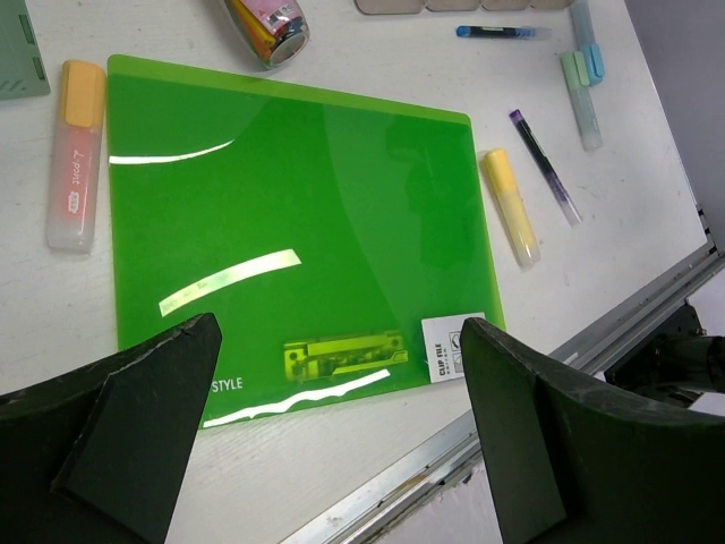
How long is the orange highlighter at (76, 153), as best you can tell?
1) 0.061m
2) 0.032m
3) 0.118m
4) 0.016m
=> 3
Can you estimate how far the file at (295, 215) is from the orange highlighter at (76, 153)?
1) 0.267m
2) 0.078m
3) 0.144m
4) 0.494m
=> 3
Order the file at (295, 215) and the orange highlighter at (76, 153) by distance to the camera: which is closest?
1) the file
2) the orange highlighter
=> 2
